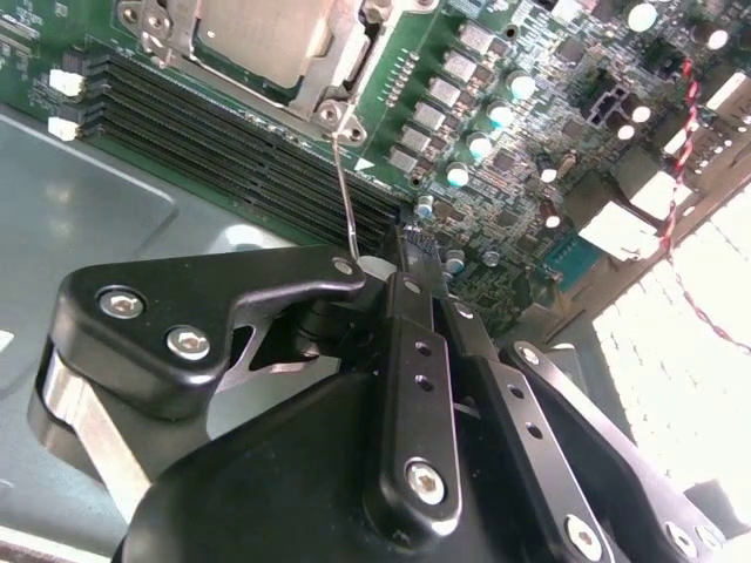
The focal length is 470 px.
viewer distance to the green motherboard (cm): 18
